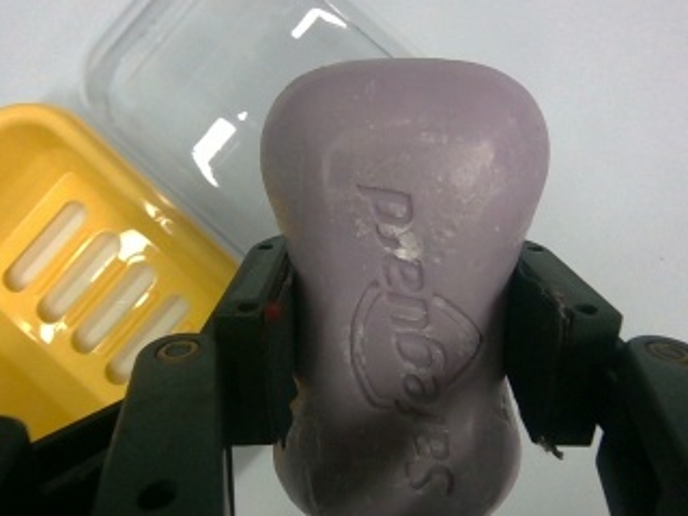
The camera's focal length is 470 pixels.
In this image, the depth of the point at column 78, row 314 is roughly 0.18 m.
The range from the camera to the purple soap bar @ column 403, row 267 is 0.08 m.
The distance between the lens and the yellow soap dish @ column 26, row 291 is 0.18 m.
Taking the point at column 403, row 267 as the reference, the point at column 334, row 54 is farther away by 0.11 m.
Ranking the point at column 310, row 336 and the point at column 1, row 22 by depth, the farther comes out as the point at column 1, row 22.
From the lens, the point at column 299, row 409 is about 0.09 m away.
